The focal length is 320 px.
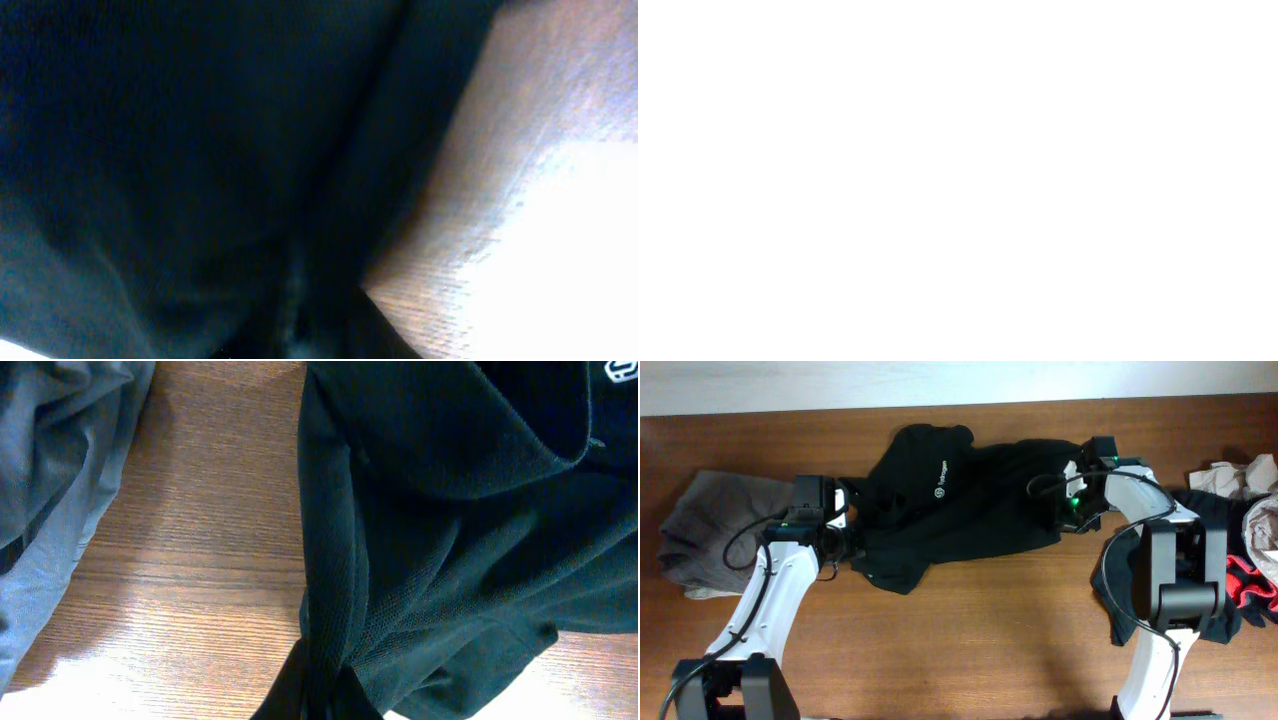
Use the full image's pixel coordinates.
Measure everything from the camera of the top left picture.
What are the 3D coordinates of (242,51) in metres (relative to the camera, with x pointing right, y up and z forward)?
(-0.018, 0.031, 0.079)

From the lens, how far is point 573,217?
68mm

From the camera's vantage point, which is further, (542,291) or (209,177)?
(209,177)

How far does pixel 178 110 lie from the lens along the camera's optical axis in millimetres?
93

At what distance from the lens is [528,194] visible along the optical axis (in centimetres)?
6.9

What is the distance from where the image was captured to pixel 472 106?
66mm

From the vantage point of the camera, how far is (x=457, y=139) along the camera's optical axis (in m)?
0.069

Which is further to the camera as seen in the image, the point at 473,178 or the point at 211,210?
the point at 211,210

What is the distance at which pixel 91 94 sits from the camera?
101mm

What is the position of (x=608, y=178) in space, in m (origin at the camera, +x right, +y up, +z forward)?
(0.058, 0.000, 0.063)

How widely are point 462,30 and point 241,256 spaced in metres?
0.085

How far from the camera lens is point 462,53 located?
0.064m

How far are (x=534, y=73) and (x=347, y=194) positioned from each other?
0.048m

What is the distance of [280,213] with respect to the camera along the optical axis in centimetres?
9.4

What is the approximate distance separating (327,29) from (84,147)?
0.309ft

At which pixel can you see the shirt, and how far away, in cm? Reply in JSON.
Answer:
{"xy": [180, 149], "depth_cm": 9.9}
